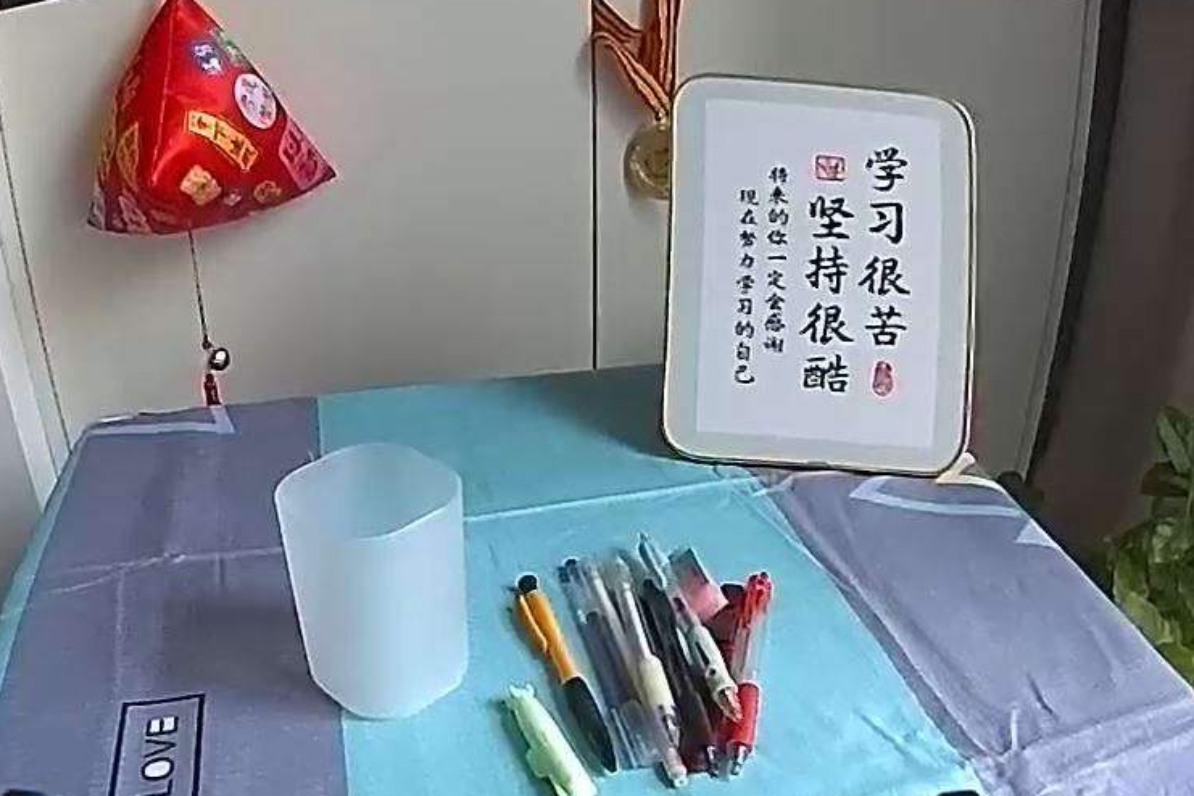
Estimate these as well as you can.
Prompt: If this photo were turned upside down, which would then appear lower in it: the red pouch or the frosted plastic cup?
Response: the red pouch

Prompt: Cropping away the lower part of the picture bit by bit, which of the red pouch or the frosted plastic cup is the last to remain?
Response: the red pouch

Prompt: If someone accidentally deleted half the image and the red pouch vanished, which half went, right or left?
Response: left

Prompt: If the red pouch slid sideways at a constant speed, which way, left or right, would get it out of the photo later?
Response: right

